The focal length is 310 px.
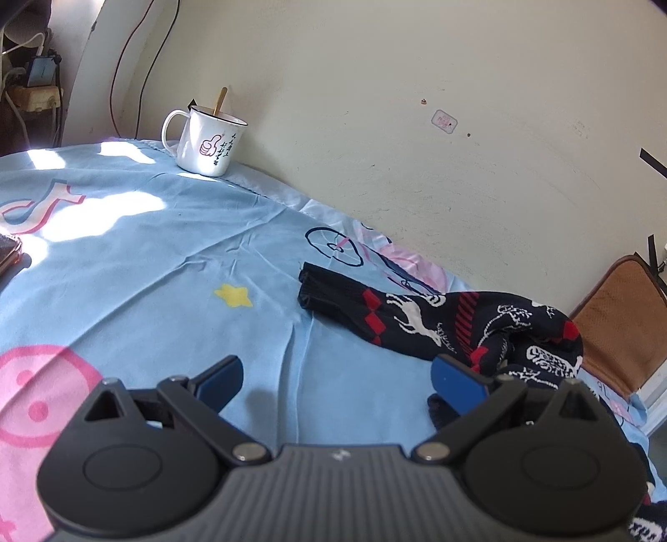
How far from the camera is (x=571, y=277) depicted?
0.406 metres

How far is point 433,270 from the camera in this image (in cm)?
43.9

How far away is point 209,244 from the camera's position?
0.803 feet

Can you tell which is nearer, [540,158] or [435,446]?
[435,446]

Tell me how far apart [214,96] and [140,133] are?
0.606 ft

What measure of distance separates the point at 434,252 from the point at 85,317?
0.431 m

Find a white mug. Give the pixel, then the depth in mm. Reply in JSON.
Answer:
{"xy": [206, 142], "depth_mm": 348}

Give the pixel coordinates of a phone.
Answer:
(8, 254)

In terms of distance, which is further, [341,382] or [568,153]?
[568,153]

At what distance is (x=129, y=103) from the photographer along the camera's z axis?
1.347 ft

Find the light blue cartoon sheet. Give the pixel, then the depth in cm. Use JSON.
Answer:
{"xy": [146, 267], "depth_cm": 18.6}

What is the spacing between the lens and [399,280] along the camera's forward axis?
382 mm

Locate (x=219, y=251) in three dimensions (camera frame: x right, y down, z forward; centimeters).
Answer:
(-10.1, -3.0, 24.5)

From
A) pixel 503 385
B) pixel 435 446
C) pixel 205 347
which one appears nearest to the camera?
pixel 435 446

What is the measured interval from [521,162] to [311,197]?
0.319 meters

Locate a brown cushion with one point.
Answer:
[625, 325]

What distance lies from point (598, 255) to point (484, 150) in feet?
0.863

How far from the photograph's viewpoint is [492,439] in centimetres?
5.9

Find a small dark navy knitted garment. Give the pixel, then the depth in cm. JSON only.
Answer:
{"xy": [421, 321], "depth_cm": 28.0}

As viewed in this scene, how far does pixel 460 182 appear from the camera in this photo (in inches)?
15.66

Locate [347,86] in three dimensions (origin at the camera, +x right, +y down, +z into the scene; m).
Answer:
(0.010, -0.284, 0.374)

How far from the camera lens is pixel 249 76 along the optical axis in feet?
1.275
